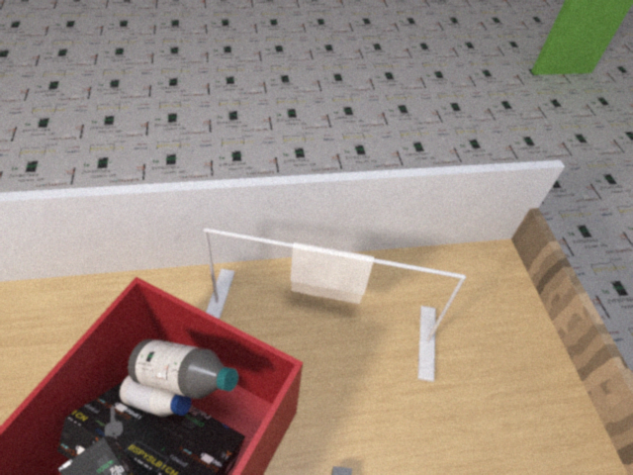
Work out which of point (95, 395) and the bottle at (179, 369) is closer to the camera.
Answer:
the bottle at (179, 369)
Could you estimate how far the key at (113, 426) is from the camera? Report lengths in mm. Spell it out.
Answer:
seven hundred three millimetres
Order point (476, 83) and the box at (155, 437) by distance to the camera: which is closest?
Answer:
the box at (155, 437)
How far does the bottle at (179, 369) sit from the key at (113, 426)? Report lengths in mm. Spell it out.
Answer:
one hundred forty-three millimetres
